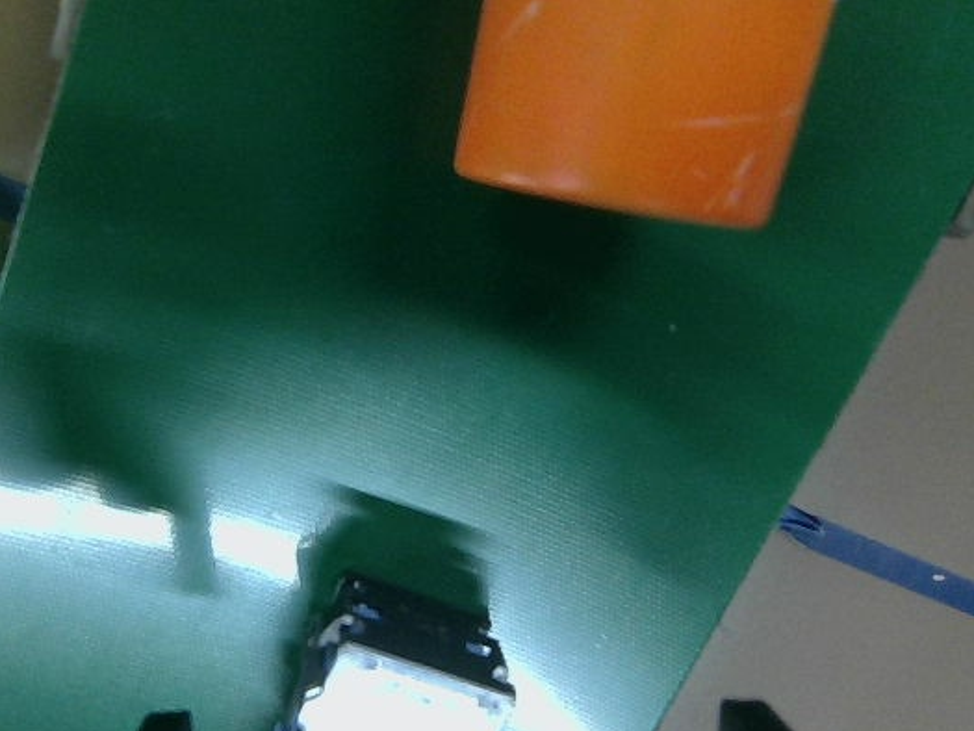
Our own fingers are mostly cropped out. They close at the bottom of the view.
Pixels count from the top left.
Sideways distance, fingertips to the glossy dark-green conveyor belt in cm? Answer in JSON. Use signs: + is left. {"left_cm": 2.9}
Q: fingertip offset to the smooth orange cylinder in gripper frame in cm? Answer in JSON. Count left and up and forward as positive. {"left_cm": -1.6, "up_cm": 10.0, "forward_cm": -5.3}
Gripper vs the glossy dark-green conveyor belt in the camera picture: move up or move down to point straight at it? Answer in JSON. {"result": "up"}
